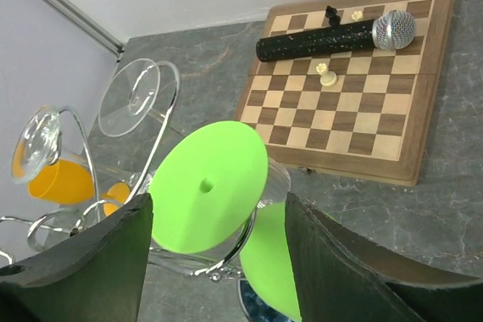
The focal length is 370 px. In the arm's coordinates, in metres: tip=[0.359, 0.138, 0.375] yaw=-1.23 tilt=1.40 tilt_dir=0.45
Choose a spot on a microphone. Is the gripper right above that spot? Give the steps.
Microphone: pixel (385, 32)
Where the gripper would land: (244, 215)
Offset right in the picture: about 0.075 m
Offset up in the picture: about 0.307 m
Picture right, in the arm's axes = (cos(yaw), sin(yaw)) = (cos(-1.23), sin(-1.23)) = (0.334, -0.942)
Picture up, in the arm's axes = (-sin(yaw), cos(yaw)) = (0.942, 0.334)
Move = offset right * picture right + offset up * picture up = 0.075 * (0.334, -0.942) + 0.307 * (0.942, 0.334) = (0.314, 0.032) m
Target = tip + move = (0.359, 0.138) + (0.314, 0.032) = (0.673, 0.170) m
Distance to move = sqrt(0.314^2 + 0.032^2) = 0.316 m
Lined up (within 0.02 m)? 0.316 >= 0.02, so no
